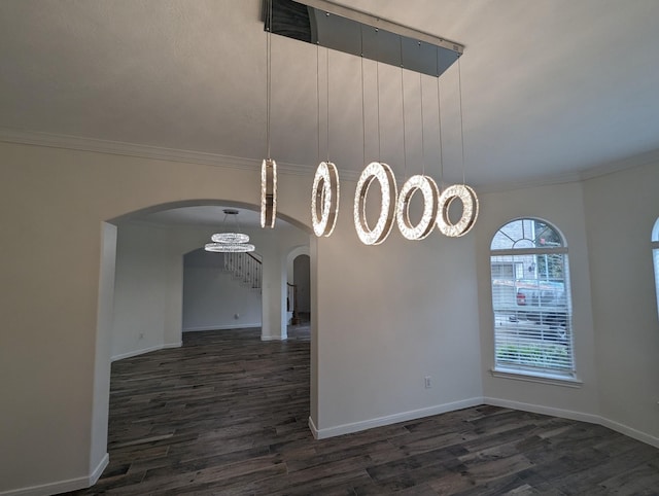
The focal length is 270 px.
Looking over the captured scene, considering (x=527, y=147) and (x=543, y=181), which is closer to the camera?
(x=527, y=147)

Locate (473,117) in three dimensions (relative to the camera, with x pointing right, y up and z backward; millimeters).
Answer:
(1121, 1016, -2139)

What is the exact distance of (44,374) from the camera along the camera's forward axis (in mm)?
2223

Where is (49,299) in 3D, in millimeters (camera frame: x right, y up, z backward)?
(-2310, -430, -2266)

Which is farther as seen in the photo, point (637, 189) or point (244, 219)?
point (244, 219)

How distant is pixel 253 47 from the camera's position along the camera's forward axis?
1438 millimetres

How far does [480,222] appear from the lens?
3.85m

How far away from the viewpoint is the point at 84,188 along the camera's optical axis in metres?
2.40

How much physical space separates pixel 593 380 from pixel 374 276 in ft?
9.41

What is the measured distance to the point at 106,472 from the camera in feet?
8.07

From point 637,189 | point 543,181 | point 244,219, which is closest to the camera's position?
point 637,189

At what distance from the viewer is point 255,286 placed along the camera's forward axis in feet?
31.8

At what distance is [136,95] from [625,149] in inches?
170

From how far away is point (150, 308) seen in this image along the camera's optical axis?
6.63m

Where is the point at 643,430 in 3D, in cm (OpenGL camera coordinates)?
(327, -191, -286)

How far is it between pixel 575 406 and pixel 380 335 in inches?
99.0

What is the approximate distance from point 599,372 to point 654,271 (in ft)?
4.21

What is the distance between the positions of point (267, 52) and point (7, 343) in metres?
2.92

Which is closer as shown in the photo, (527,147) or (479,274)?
(527,147)

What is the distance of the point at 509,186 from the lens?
12.1 ft

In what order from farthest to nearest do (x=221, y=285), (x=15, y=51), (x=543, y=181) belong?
(x=221, y=285), (x=543, y=181), (x=15, y=51)

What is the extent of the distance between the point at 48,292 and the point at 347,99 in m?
2.84

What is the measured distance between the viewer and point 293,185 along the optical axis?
3051 millimetres
